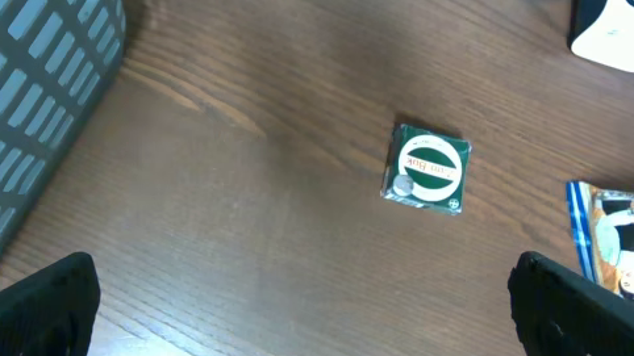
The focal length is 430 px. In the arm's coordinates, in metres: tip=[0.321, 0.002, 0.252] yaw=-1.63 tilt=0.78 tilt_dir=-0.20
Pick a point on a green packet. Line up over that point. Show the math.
Green packet: at (426, 156)
Going straight down, the gripper lands at: (251, 268)
Offset right in the image ≈ 0.141 m
Offset up in the image ≈ 0.090 m
Image right, in the arm's axes = (cos(yaw), sin(yaw)) = (cos(-1.63), sin(-1.63)) = (-0.059, -0.998)
Image up, in the arm's axes = (-sin(yaw), cos(yaw)) = (0.998, -0.059)
Move = offset right · image right + offset up · image up = 0.141 · (-0.059, -0.998) + 0.090 · (0.998, -0.059) = (0.082, -0.146) m
New position = tip + move = (0.321, 0.002) + (0.082, -0.146) = (0.403, -0.144) m
Length of the move = √(0.082² + (-0.146)²) = 0.167 m
Lined up before the move (within 0.02 m)? 0.167 ≥ 0.02, so no
